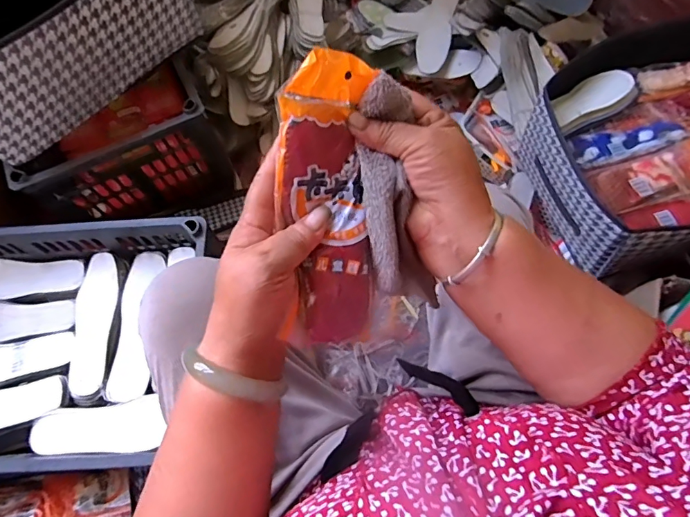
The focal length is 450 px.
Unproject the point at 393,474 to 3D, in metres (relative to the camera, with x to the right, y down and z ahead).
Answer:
(0.029, 0.130, 0.272)

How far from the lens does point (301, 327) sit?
0.302 meters

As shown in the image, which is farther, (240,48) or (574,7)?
(574,7)

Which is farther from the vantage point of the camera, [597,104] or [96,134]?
[96,134]

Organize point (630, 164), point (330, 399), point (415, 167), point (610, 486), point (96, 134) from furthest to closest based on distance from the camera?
1. point (96, 134)
2. point (630, 164)
3. point (330, 399)
4. point (415, 167)
5. point (610, 486)

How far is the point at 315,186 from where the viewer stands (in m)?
0.296

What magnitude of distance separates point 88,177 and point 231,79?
33.9 centimetres

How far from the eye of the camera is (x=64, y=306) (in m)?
0.744

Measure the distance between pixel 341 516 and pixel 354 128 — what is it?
0.238 meters

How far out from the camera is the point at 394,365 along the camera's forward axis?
85.6 centimetres

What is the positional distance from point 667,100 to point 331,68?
73.8cm

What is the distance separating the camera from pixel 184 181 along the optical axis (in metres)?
0.938

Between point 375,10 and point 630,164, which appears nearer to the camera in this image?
point 630,164

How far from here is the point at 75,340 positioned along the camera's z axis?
2.324 ft

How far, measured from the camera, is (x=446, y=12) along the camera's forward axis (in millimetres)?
995

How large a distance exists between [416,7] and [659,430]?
3.458 ft

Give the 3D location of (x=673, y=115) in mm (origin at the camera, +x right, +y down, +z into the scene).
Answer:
(541, -236, 739)

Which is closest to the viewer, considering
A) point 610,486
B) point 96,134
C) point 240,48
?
point 610,486

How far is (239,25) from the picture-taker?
0.921m

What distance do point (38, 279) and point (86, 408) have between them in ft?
0.870

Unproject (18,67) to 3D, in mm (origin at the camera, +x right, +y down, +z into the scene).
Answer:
(-463, -271, 628)

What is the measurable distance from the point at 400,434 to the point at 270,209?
0.554 ft

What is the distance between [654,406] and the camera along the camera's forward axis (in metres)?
0.280
